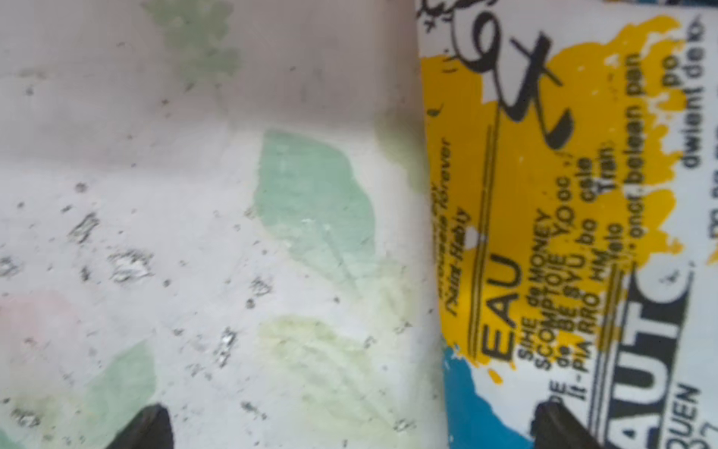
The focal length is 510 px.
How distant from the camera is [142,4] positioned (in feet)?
0.410

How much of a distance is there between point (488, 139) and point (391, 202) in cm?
4.5

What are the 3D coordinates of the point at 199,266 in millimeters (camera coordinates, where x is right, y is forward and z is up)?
(-47, 152, -10)

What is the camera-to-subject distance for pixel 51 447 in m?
0.166

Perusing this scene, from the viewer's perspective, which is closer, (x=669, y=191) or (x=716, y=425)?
(x=669, y=191)

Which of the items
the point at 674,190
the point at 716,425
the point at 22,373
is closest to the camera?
the point at 674,190

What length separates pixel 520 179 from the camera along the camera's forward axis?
0.374 ft

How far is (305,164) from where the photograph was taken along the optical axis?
14.5cm

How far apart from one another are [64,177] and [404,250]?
0.098 metres

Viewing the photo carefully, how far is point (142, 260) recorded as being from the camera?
149 mm

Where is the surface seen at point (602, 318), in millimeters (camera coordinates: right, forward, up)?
(54, 119, -19)

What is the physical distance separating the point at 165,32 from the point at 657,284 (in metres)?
0.130

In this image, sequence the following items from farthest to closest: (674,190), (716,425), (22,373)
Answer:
(22,373), (716,425), (674,190)

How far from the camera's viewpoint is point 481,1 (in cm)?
10.6

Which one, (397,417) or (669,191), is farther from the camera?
(397,417)

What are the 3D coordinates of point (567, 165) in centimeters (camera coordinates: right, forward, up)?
(4.4, 10.9, 1.2)

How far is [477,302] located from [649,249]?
4.0 centimetres

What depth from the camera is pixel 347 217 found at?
15.2 centimetres

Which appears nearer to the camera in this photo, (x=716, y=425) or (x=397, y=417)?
(x=716, y=425)

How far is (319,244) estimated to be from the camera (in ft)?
0.505

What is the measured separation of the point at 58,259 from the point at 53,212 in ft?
0.042

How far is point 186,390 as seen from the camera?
0.165m

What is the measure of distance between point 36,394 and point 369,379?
0.328 ft
